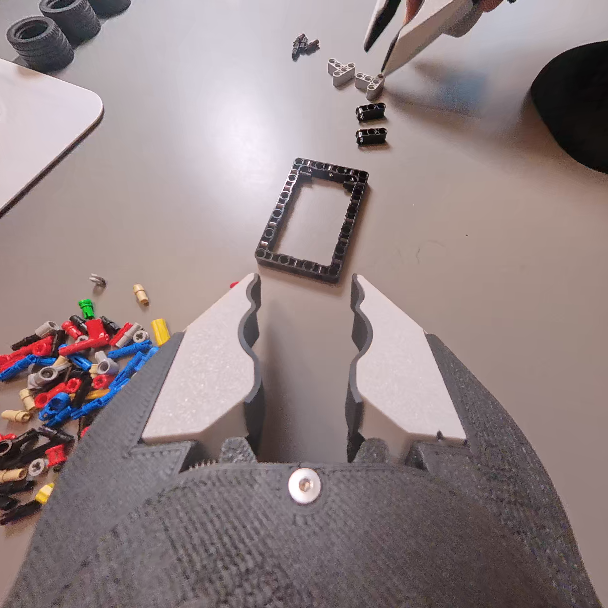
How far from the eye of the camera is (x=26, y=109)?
235mm

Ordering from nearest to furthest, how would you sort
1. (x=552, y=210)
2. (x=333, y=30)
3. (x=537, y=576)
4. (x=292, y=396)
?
1. (x=537, y=576)
2. (x=292, y=396)
3. (x=552, y=210)
4. (x=333, y=30)

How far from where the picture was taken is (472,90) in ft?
0.741

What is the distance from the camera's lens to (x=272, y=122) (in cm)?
22.3

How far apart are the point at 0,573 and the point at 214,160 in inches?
10.30

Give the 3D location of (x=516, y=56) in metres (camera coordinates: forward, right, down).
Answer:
(0.239, 0.192, -0.223)

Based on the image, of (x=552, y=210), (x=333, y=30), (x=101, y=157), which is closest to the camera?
(x=552, y=210)

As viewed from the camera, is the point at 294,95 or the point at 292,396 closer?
the point at 292,396

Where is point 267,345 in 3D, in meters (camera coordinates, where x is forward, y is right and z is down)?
(0.159, -0.021, 0.025)

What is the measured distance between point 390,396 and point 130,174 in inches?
9.57

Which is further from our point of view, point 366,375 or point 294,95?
point 294,95

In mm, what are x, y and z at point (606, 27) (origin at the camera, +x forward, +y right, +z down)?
(247, 283, -258)

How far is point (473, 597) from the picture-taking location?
39 mm

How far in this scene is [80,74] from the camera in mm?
255

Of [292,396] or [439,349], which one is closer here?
[439,349]

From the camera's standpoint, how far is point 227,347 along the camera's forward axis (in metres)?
0.087

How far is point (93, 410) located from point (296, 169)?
7.69 inches

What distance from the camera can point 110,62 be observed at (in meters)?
0.260

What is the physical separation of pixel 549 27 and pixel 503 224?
0.240m

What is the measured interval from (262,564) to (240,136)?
0.833ft

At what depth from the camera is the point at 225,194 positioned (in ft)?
0.654

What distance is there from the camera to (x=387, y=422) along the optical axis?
66 mm

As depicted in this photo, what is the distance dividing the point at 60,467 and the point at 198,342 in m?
0.121
